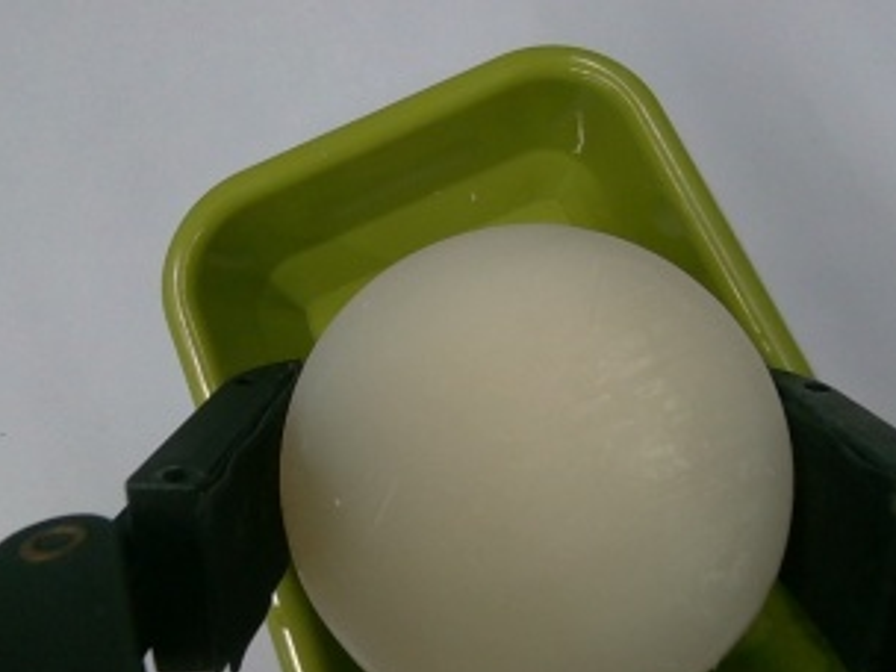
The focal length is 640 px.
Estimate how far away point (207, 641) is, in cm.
6.7
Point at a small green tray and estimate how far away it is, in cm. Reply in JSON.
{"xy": [537, 140], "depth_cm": 12.4}
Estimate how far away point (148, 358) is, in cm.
14.8
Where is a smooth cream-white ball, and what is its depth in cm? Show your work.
Pixel: (537, 446)
Opposite edges: (284, 465), (788, 465)
Apparent size = 788 - 284 = 504 px
Actual size ≈ 6.1 cm
Distance = focal length · actual size / apparent size = 640 · 6.1 / 504 = 7.7 cm
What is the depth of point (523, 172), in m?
0.130
